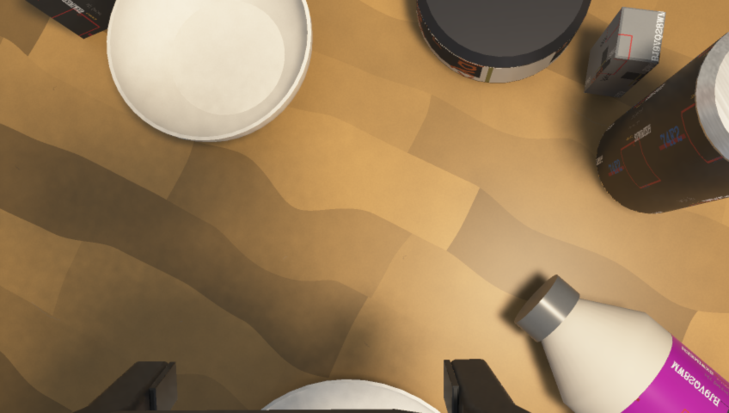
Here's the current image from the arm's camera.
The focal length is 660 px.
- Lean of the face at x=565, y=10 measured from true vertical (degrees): 90 degrees
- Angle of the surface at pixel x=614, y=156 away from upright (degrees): 0 degrees
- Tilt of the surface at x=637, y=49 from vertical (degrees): 90 degrees
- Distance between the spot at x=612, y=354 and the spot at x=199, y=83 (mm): 246 mm
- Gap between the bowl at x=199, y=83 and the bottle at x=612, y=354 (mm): 151 mm
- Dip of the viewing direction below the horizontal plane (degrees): 82 degrees
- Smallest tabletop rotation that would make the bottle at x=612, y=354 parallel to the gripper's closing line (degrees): 42 degrees
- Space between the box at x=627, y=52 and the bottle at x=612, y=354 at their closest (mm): 96 mm
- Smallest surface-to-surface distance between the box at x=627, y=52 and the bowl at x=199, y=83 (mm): 138 mm
